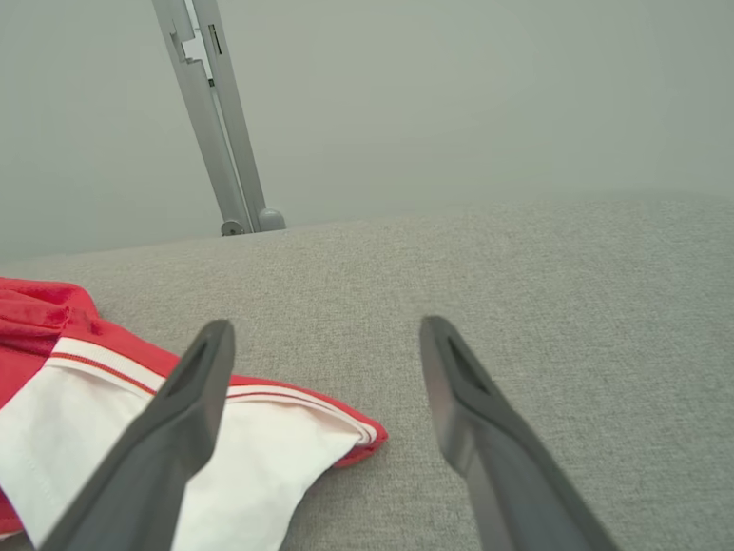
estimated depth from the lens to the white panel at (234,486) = 0.18 m
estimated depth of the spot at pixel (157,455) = 0.07 m
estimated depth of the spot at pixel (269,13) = 0.58 m
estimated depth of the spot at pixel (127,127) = 0.64 m
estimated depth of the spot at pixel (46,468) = 0.17 m
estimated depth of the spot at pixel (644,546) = 0.18 m
